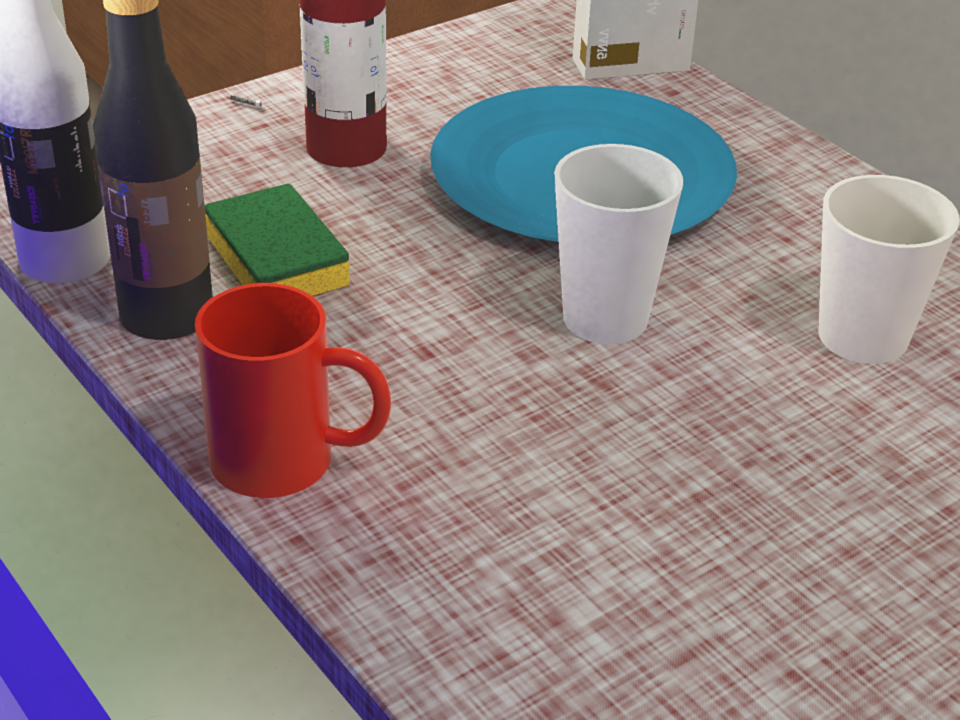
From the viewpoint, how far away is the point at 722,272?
1.079m

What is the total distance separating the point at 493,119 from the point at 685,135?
145mm

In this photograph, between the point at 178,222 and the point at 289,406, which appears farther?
the point at 178,222

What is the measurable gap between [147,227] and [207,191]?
194 millimetres

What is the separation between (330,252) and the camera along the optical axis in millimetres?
1039

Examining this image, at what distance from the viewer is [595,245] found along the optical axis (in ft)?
3.149

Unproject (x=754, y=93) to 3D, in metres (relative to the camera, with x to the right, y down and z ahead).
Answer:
(0.474, -0.460, 2.764)

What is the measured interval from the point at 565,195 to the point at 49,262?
13.49 inches

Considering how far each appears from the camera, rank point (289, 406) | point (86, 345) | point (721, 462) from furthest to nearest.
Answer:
point (86, 345) → point (721, 462) → point (289, 406)

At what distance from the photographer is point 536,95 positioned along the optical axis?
1.236 metres

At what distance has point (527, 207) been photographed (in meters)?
1.129

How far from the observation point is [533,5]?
1393mm

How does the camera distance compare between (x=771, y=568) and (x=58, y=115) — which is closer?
(x=771, y=568)

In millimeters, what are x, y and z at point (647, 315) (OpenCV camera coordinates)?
(106, -28, 1015)

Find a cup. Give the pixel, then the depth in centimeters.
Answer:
[612,239], 95.3 centimeters

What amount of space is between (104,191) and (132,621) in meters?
0.918

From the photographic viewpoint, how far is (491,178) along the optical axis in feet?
3.791

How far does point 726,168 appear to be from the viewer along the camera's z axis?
115.6 centimetres
